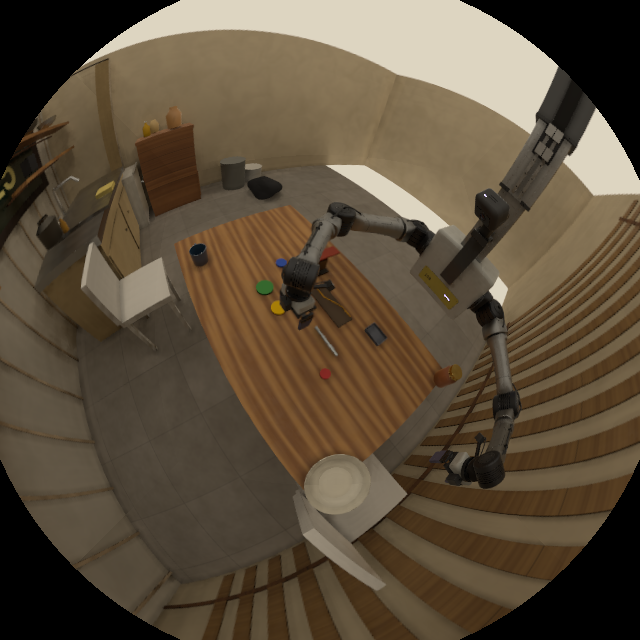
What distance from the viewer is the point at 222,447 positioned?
110.4 cm

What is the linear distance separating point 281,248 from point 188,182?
2.361m

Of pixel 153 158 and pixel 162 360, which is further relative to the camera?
pixel 153 158

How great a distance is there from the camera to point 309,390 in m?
0.708

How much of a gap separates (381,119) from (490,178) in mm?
2689

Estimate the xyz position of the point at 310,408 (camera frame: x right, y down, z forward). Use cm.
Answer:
(-3.3, 30.3, 67.7)

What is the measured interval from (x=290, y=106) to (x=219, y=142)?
128.7 centimetres

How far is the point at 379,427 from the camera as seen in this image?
26.78 inches

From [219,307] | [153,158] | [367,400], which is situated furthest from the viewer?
[153,158]

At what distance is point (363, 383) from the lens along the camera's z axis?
2.482 ft

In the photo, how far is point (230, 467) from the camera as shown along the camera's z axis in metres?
1.048

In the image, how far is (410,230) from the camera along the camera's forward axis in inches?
28.87

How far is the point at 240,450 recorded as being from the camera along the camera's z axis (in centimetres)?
112.3

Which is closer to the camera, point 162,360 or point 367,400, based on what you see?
point 367,400

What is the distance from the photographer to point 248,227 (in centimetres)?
106.6

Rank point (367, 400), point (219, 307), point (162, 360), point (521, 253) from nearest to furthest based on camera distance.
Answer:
point (367, 400) < point (219, 307) < point (162, 360) < point (521, 253)

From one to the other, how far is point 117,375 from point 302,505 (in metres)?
1.695

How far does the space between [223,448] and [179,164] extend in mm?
3078

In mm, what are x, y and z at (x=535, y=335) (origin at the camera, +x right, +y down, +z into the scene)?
(1717, 123, 1039)

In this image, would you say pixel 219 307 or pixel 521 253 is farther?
pixel 521 253

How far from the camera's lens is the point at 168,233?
6.281 feet

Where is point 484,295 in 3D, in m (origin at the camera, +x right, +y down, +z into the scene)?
(0.632, -0.094, 0.632)

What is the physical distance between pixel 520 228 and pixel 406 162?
264.2 cm
